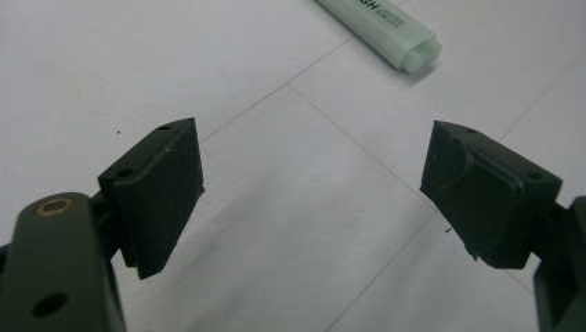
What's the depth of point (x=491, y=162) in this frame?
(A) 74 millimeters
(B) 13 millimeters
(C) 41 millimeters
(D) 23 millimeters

A

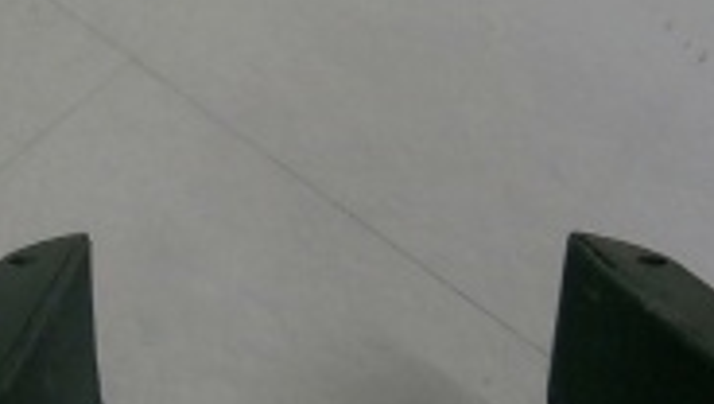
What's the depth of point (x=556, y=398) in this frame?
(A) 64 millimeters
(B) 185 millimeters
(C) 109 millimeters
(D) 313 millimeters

C

